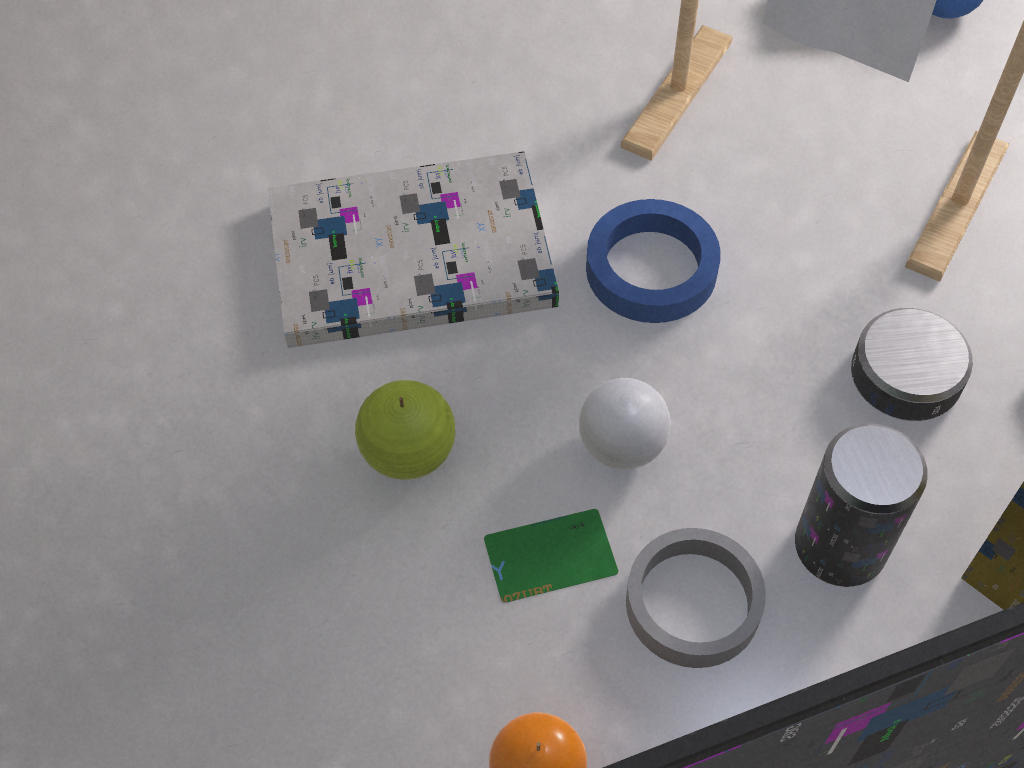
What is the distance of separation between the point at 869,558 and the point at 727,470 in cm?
13.4

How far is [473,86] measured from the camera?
123.5cm

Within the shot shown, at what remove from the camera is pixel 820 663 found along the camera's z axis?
37.40 inches

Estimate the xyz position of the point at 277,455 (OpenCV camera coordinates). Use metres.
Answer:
(-0.175, 0.053, 1.038)

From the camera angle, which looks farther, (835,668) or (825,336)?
(825,336)

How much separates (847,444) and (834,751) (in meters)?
0.38

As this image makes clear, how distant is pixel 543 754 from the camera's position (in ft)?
2.82

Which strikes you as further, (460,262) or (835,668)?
(460,262)

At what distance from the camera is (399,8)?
4.224ft

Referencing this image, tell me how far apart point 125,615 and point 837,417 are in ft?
1.77

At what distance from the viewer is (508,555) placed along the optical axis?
3.258 feet

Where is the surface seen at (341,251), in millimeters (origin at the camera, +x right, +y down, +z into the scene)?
(-136, -106, 1114)

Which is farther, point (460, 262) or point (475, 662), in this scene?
point (460, 262)

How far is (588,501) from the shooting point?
40.02 inches

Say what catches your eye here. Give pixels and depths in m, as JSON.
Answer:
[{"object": "book", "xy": [409, 249], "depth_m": 1.114}, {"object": "ball", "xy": [624, 423], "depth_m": 0.979}]

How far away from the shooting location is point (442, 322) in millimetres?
1097

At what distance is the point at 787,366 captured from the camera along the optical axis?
3.534ft

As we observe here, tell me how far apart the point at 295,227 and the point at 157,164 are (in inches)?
6.09
